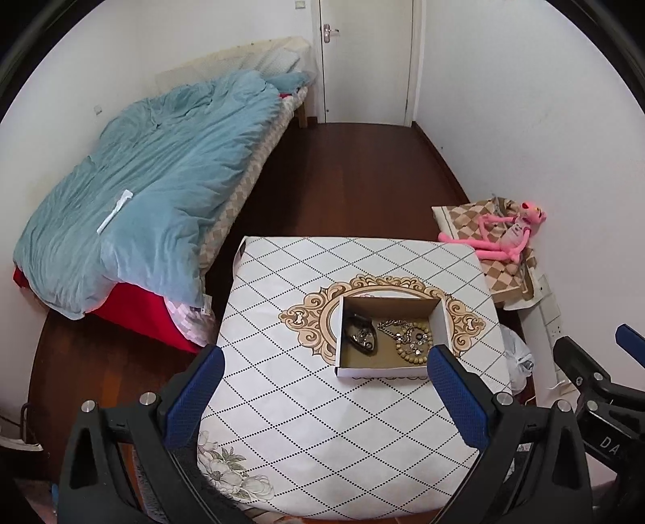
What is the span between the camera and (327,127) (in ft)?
6.61

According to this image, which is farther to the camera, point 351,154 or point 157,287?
point 351,154

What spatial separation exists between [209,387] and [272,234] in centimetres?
114.1

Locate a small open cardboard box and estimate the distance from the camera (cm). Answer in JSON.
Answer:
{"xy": [379, 370], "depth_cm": 32.8}

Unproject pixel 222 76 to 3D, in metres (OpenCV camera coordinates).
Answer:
(-0.771, -1.491, 1.311)

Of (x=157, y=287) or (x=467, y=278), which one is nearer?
(x=157, y=287)

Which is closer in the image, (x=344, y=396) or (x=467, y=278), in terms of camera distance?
(x=344, y=396)

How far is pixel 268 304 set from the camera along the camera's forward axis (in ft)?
1.54

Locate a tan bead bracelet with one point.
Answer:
(415,355)

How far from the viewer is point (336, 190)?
139.2 cm

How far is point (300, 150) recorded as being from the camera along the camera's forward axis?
1724mm

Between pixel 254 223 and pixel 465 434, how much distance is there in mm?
1289

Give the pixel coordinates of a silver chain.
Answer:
(391,325)

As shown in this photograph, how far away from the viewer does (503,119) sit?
729mm

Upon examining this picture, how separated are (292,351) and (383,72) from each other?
2.32m

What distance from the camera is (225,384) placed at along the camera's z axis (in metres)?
0.38

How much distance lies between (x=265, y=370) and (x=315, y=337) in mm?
106

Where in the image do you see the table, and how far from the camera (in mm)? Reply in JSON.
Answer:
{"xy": [323, 435], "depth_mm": 327}

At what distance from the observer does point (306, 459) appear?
0.30 metres

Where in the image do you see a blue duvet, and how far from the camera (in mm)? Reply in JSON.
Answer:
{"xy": [153, 194], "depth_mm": 448}

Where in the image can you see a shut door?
[367,61]

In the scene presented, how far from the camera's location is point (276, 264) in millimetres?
529

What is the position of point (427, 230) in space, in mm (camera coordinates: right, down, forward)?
(536, -224, 1192)
